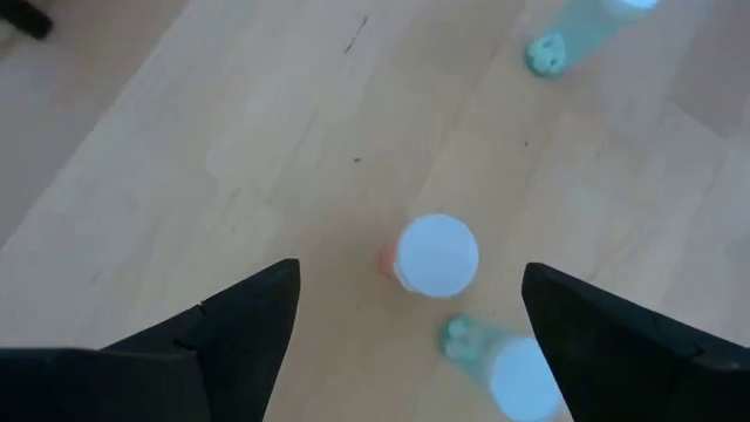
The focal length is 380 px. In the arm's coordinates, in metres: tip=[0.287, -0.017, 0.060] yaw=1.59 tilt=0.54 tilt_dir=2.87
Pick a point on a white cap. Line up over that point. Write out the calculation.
White cap: at (436, 254)
Going straight down, the gripper lands at: (405, 280)
Error right in the picture ≈ 0.010 m
Error up in the picture ≈ 0.008 m
Picture right, in the arm's axes = (cos(yaw), sin(yaw)) = (cos(1.59), sin(1.59)) = (-0.019, 1.000)
Picture up, in the arm's axes = (-sin(yaw), cos(yaw)) = (-1.000, -0.019)
Move = error right × picture right + error up × picture up = 0.010 × (-0.019, 1.000) + 0.008 × (-1.000, -0.019) = (-0.008, 0.010) m
New position = tip + move = (0.287, -0.017) + (-0.008, 0.010) = (0.279, -0.007) m
Distance to move = √((-0.008)² + 0.010²) = 0.013 m
Lined up before the move (within 0.02 m)? 0.013 < 0.02, so yes
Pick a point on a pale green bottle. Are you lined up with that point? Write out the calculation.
Pale green bottle: at (516, 375)
Going straight down, the gripper lands at: (405, 280)
Error right in the picture ≈ 0.035 m
Error up in the picture ≈ -0.031 m
Picture right, in the arm's axes = (cos(yaw), sin(yaw)) = (cos(1.59), sin(1.59)) = (-0.019, 1.000)
Picture up, in the arm's axes = (-sin(yaw), cos(yaw)) = (-1.000, -0.019)
Move = error right × picture right + error up × picture up = 0.035 × (-0.019, 1.000) + (-0.031) × (-1.000, -0.019) = (0.030, 0.036) m
New position = tip + move = (0.287, -0.017) + (0.030, 0.036) = (0.317, 0.019) m
Distance to move = √(0.030² + 0.036²) = 0.047 m
Lined up (within 0.02 m)? 0.047 ≥ 0.02, so no
